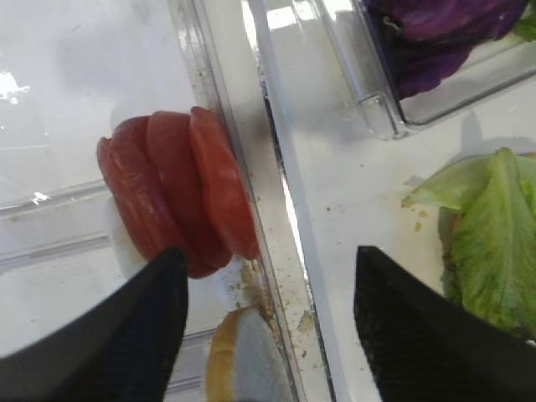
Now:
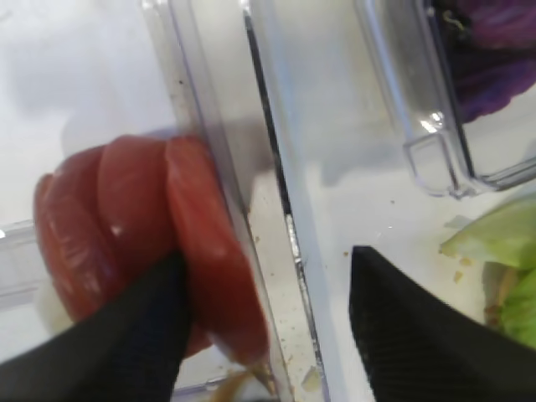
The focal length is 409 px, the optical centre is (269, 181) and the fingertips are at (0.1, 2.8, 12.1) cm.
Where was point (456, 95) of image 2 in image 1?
[391, 73]
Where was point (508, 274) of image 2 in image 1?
[455, 218]
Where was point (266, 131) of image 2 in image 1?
[263, 103]
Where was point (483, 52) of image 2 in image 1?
[416, 46]
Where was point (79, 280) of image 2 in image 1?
[137, 195]
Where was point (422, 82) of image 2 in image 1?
[372, 69]
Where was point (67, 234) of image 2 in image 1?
[128, 164]
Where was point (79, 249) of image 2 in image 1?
[137, 173]
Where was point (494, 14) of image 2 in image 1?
[416, 17]
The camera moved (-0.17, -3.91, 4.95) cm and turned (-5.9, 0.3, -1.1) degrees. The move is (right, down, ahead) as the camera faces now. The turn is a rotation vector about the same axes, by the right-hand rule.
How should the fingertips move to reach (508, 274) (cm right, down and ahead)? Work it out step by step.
Match in image 1: (455, 218)
Lens distortion: small
Without the rotation = (455, 218) rotated by (5.9, -0.3, 1.1) degrees = (451, 179)
Shift in y = 179 - 274 = -95 px
Pixels from centre = 179 - 181 = -2 px
Depth = (focal length * move down - pixels from centre * move ahead) / shift = (409 * (-3.91) - (-2) * 4.95) / (-95) = (-1599.19 - (-9.9)) / (-95) = -1589.29 / (-95) = 16.7 cm
Right of the camera = (x - centre x) * depth / focal length = (508 - 269) * 16.7 / 409 = 9.8 cm
Down from the camera = (y - centre y) * depth / focal length = (274 - 181) * 16.7 / 409 = 3.8 cm
Offset = (right, down, depth) - fingertips = (9.8, 3.8, 16.7) - (0.1, 2.8, 12.1) = (9.7, 1.0, 4.6) cm
Would closing now pinch that exact spot? no
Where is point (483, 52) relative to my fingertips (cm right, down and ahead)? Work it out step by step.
Match in image 1: (416, 46)
Lens distortion: small
Without the rotation = (416, 46) rotated by (5.9, -0.3, 1.1) degrees = (423, 1)
Shift in x = 423 - 483 = -60 px
Pixels from centre = 423 - 269 = 154 px
Depth = (focal length * move right - pixels from centre * move ahead) / shift = (409 * (-0.17) - 154 * 4.95) / (-60) = (-69.53 - 762.3) / (-60) = -831.83 / (-60) = 13.9 cm
Right of the camera = (x - centre x) * depth / focal length = (483 - 269) * 13.9 / 409 = 7.3 cm
Down from the camera = (y - centre y) * depth / focal length = (52 - 181) * 13.9 / 409 = -4.4 cm
Offset = (right, down, depth) - fingertips = (7.3, -4.4, 13.9) - (0.1, 2.8, 12.1) = (7.2, -7.2, 1.8) cm
Would closing now pinch that exact spot? no
